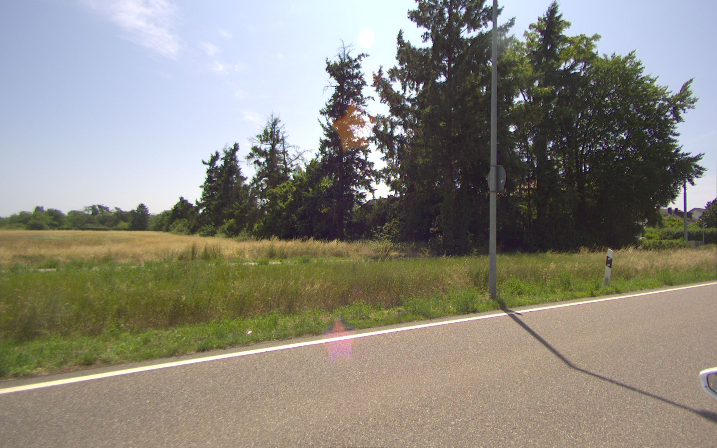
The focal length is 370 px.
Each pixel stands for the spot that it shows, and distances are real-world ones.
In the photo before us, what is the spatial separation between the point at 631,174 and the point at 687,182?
3.52 meters

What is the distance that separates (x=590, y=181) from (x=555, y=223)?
14.6 feet

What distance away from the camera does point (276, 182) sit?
51225mm

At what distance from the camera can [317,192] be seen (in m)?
42.8

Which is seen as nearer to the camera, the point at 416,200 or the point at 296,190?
the point at 416,200

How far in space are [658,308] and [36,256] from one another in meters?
21.1

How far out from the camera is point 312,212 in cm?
3825

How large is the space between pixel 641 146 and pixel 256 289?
112ft

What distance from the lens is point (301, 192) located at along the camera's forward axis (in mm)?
39514

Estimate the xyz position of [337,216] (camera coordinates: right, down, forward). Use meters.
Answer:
(-2.57, -1.08, 40.49)

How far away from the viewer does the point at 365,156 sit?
44056mm

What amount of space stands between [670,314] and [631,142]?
2819cm

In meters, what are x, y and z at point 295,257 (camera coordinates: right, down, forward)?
(-3.55, 1.60, 19.84)

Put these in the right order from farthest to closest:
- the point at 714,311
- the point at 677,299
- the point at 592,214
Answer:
1. the point at 592,214
2. the point at 677,299
3. the point at 714,311

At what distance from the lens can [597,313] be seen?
6825 millimetres

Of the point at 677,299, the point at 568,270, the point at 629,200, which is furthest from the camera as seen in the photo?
the point at 629,200

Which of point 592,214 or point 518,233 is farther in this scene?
point 592,214

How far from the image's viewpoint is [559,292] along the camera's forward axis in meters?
8.54

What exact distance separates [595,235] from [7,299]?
39.2 meters

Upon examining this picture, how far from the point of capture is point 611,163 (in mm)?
29450

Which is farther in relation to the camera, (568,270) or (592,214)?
(592,214)

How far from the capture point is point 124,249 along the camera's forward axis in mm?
17922

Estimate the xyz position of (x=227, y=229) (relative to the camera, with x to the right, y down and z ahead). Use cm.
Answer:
(-2323, 42, 6366)
